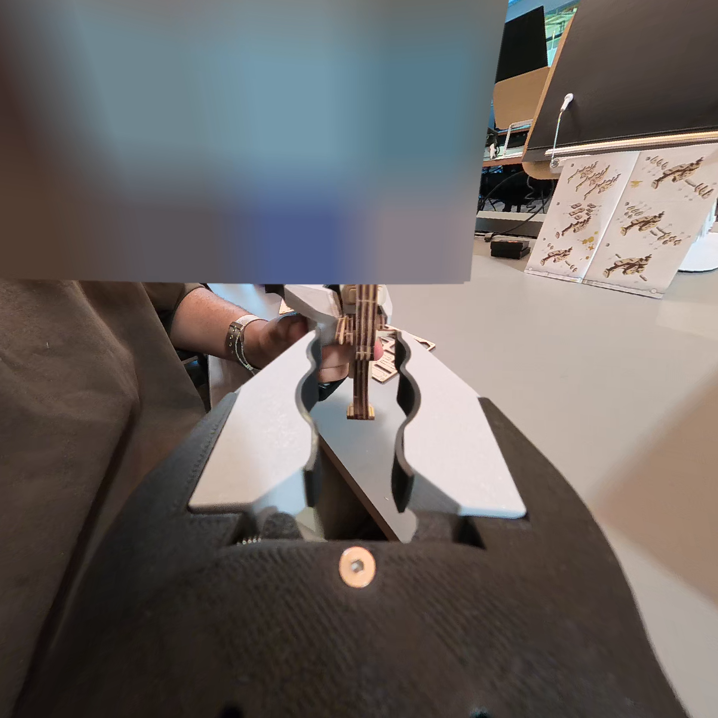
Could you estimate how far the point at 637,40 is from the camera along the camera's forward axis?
383 millimetres

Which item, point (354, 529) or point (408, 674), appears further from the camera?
point (354, 529)

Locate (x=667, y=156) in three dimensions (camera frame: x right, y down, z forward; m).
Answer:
(0.364, -0.240, 0.356)

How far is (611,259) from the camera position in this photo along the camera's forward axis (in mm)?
402

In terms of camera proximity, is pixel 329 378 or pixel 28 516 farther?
pixel 329 378

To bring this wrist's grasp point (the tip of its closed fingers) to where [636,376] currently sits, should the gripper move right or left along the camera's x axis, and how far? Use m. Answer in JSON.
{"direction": "right", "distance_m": 0.254}

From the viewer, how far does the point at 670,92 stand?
360 mm

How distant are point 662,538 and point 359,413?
19.1 centimetres

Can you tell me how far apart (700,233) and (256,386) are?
0.672 metres

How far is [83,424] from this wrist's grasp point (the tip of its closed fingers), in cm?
17.0

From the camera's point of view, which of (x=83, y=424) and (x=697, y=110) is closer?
(x=83, y=424)

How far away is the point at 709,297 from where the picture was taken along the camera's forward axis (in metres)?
0.352

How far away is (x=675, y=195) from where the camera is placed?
35.2 centimetres

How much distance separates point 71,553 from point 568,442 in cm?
31.7

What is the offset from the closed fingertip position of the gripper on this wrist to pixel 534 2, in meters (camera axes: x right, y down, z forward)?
(2.568, -5.190, 4.244)

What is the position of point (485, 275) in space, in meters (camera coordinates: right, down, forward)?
(0.216, -0.143, 0.514)

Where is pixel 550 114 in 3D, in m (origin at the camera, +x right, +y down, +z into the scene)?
(0.297, -0.379, 0.468)

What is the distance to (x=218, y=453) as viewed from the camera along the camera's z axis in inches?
2.91

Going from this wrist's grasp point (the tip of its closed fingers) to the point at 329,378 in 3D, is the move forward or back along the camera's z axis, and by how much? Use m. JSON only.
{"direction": "forward", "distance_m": 0.109}

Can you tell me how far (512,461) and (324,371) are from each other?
198mm

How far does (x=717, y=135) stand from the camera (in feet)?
1.086

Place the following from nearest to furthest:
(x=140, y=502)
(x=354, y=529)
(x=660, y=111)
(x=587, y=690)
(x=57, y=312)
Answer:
(x=587, y=690), (x=140, y=502), (x=57, y=312), (x=354, y=529), (x=660, y=111)

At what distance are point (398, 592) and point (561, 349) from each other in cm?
35.3

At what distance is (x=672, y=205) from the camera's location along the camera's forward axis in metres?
0.355

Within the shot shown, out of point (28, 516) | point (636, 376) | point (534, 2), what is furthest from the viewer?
point (534, 2)

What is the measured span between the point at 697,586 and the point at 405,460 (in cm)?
20.6

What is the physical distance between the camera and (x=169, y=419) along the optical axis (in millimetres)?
280
